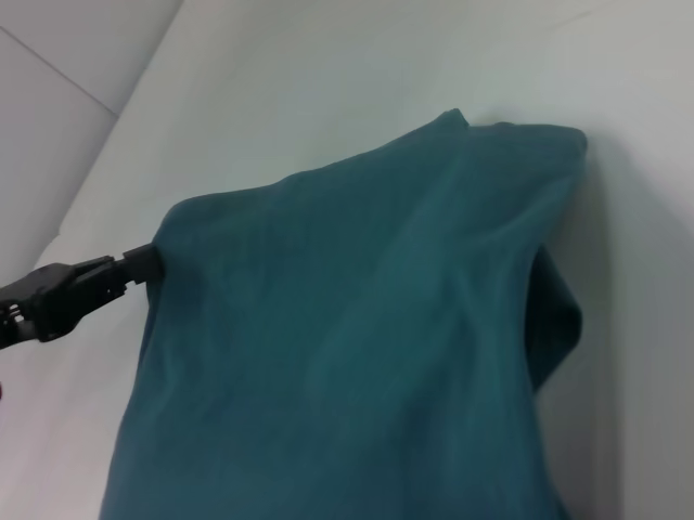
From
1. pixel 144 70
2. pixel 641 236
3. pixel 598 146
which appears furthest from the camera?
pixel 144 70

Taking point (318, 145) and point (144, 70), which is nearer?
point (318, 145)

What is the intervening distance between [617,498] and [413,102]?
0.282 m

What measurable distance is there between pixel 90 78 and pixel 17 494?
62.2 cm

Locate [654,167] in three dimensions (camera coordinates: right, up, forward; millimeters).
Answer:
(122, 39, 269)

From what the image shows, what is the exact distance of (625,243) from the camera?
25.8 centimetres

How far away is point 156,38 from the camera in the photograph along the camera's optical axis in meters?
1.018

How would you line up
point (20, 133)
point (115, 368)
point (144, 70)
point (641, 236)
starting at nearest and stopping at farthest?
point (641, 236) → point (115, 368) → point (20, 133) → point (144, 70)

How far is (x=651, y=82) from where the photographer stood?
295mm

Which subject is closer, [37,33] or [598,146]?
[598,146]

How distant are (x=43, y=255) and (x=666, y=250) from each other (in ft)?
2.519

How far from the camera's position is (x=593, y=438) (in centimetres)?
22.4

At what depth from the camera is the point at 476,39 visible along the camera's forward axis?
0.413 meters

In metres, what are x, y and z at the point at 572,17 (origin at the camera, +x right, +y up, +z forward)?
(0.118, 0.133, 0.359)

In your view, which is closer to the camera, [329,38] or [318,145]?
[318,145]

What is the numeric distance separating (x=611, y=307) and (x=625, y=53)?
139mm

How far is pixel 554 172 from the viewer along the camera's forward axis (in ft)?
0.892

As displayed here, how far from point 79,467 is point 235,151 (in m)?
0.285

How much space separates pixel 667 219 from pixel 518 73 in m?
0.146

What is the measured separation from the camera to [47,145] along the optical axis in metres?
0.886

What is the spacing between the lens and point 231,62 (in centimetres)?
72.9

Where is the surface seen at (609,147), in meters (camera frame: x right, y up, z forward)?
(0.112, 0.051, 0.290)

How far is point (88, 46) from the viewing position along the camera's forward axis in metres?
0.939
